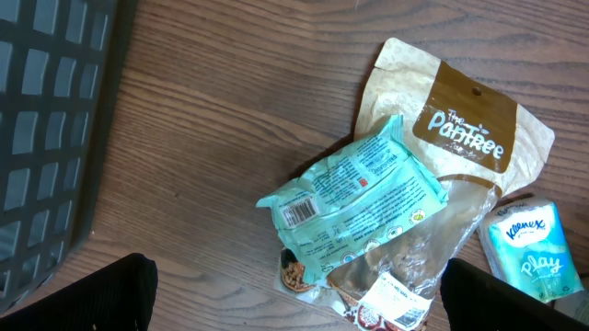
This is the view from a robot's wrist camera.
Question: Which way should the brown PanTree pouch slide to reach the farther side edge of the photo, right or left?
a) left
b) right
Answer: a

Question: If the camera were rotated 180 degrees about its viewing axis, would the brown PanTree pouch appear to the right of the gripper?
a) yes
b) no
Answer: b

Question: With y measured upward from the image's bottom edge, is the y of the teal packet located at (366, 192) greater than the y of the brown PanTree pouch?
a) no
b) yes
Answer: a

